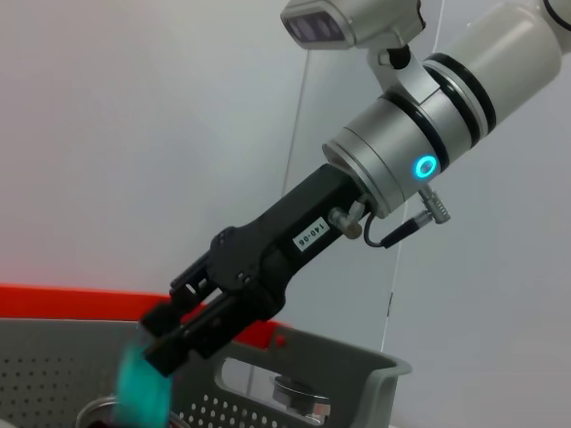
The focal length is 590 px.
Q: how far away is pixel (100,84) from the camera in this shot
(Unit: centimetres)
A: ~47.8 centimetres
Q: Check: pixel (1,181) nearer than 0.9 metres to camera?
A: Yep
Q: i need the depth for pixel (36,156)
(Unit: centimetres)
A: ~44.1 centimetres
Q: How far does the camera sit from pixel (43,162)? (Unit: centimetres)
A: ~44.6 centimetres
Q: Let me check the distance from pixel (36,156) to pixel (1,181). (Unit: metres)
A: ~0.032 metres
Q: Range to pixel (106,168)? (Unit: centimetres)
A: ~49.0 centimetres
